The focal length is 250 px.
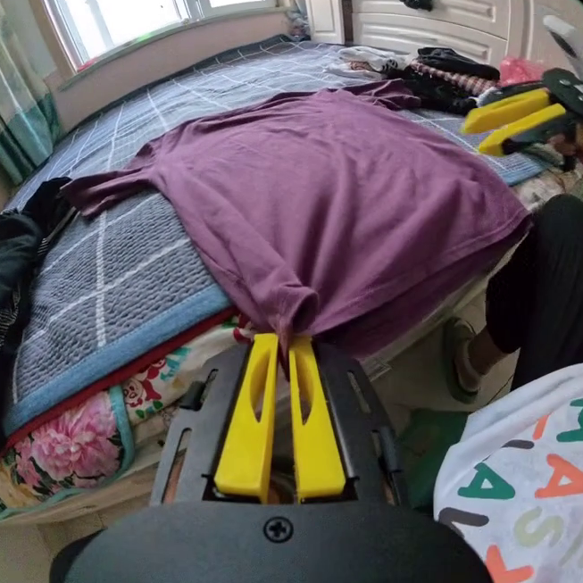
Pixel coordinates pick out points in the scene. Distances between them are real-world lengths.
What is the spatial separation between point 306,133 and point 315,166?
0.480 feet

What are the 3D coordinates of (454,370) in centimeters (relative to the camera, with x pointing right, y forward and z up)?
(45.8, 59.0, -19.9)

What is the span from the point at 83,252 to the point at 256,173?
30.4 cm

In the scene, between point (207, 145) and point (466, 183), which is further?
point (207, 145)

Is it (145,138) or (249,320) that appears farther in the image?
(145,138)

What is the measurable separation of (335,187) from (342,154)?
0.106 metres

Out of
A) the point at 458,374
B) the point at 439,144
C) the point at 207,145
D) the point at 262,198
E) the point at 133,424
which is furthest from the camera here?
the point at 458,374

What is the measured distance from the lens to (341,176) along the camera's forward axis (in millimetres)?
335

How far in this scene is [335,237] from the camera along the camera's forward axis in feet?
0.856

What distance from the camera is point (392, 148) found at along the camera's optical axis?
0.388m

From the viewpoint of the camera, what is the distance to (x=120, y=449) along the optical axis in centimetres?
18.7

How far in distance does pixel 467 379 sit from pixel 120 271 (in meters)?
0.767

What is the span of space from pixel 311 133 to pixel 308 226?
0.292 metres

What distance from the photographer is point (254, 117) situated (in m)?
0.533

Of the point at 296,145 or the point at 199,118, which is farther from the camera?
the point at 199,118

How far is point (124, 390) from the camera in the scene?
0.210m

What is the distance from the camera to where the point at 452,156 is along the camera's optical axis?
371mm

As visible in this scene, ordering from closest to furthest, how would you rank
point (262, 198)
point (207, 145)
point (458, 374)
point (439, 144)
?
1. point (262, 198)
2. point (439, 144)
3. point (207, 145)
4. point (458, 374)

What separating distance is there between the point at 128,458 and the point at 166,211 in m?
0.335

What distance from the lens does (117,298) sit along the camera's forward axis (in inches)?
10.27

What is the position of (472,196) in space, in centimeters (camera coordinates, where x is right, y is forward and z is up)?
(26.8, 31.1, 15.2)

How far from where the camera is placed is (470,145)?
1.426ft

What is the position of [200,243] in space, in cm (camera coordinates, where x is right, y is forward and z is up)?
(-10.3, 27.6, 5.7)
